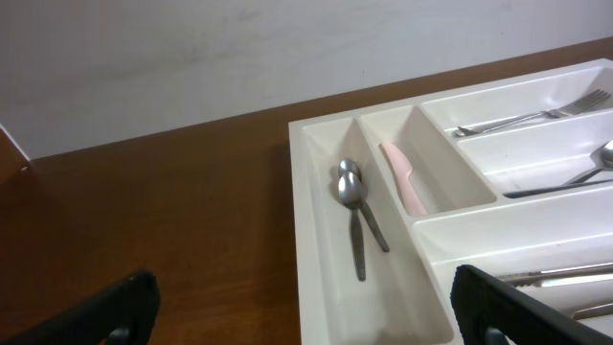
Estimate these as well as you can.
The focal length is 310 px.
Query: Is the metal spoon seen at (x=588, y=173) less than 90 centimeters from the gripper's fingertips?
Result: Yes
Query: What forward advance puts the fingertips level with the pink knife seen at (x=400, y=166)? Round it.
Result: 11 inches
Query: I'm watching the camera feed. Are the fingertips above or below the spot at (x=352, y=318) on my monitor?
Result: Above
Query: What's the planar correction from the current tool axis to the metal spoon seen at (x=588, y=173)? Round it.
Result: 12 inches to the right / 3 inches down
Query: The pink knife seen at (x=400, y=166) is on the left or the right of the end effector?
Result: Right
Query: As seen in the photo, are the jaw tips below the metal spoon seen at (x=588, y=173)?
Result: Yes
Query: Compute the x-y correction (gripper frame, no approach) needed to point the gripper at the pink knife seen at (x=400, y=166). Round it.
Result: 5 inches to the right / 4 inches down
